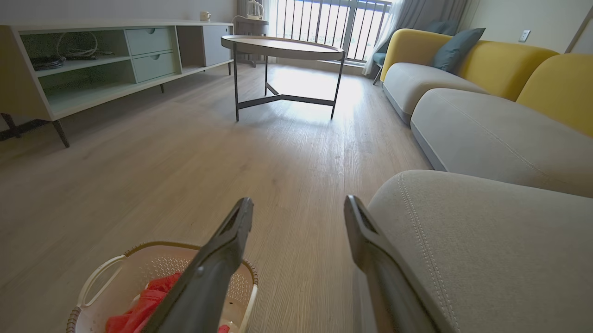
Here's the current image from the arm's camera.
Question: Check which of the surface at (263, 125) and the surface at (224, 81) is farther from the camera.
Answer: The surface at (224, 81) is the more distant one.

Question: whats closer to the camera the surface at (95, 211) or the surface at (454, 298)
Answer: That would be the surface at (454, 298).

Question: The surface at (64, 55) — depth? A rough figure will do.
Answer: The surface at (64, 55) sits about 1.1 m away.

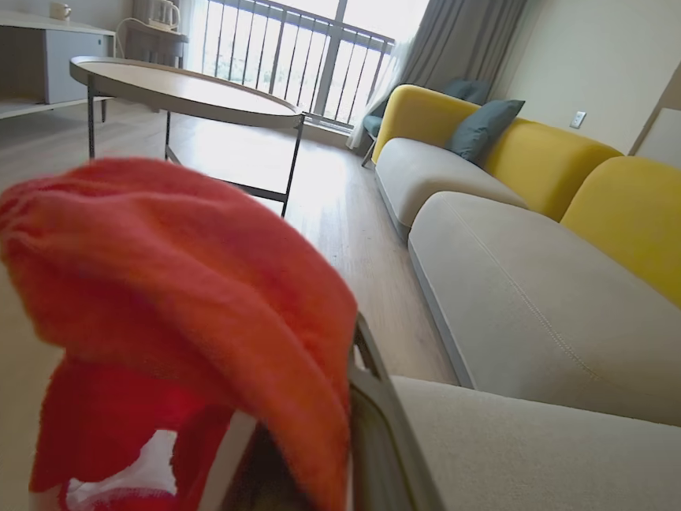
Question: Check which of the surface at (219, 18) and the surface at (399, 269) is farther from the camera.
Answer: The surface at (219, 18) is the more distant one.

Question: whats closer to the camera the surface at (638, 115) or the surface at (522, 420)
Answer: That would be the surface at (522, 420).

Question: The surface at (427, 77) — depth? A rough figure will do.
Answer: The surface at (427, 77) sits about 3.4 m away.

